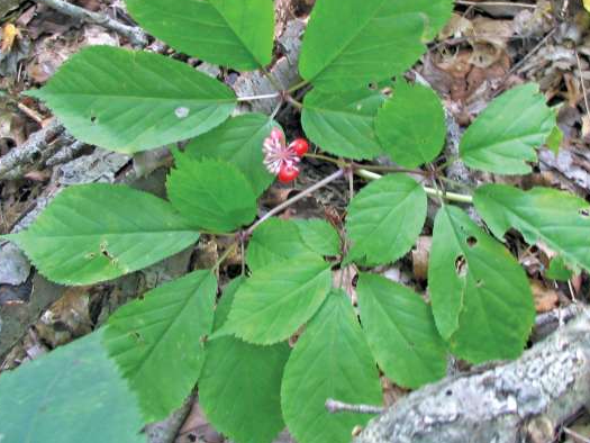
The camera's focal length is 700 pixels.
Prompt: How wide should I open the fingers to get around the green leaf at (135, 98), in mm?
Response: About 51 millimeters

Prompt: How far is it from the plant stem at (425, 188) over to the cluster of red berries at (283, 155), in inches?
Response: About 3.6 inches

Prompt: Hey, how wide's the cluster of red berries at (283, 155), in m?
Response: About 0.024 meters

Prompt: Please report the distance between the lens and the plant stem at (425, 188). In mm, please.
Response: About 413 millimeters

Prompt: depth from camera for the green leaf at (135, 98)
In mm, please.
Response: About 360 millimeters

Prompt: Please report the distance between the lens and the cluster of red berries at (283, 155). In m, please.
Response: About 0.380 meters

